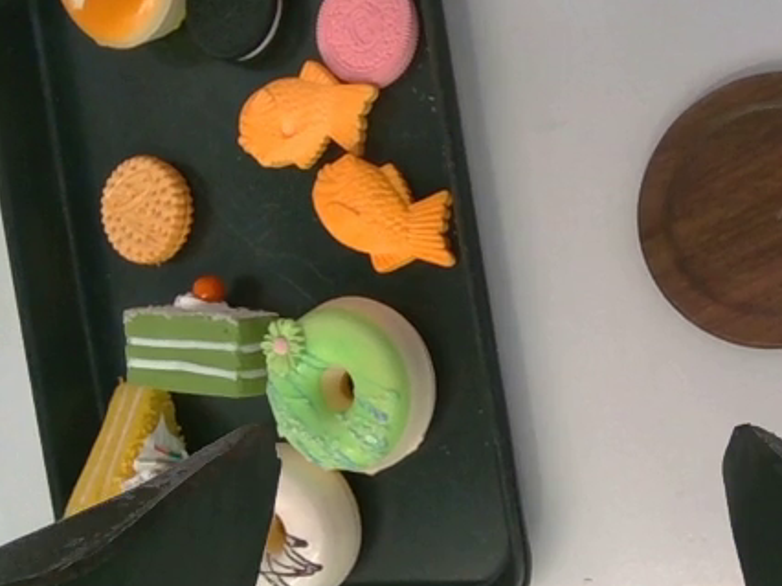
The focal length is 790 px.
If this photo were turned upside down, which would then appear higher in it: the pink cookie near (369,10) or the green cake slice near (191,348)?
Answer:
the green cake slice
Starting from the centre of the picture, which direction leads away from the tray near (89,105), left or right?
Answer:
right
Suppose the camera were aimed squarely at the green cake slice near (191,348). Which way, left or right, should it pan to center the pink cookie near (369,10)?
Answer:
right
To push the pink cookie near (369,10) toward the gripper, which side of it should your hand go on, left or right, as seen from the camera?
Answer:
left
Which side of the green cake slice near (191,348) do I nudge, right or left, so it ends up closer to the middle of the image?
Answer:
left
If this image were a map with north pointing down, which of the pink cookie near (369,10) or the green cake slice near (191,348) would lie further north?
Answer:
the green cake slice
